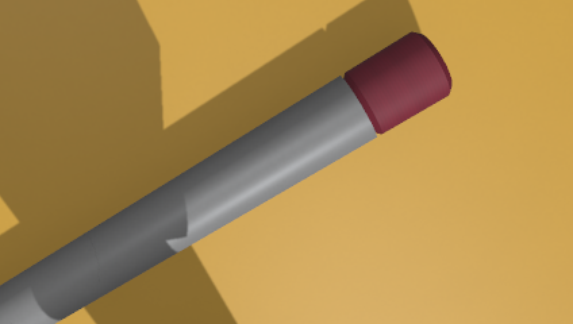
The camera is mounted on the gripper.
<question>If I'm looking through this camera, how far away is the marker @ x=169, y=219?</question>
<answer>around 9.4cm</answer>
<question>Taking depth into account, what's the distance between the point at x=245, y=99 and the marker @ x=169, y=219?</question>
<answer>around 2.6cm</answer>
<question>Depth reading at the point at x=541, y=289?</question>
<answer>around 12.4cm</answer>
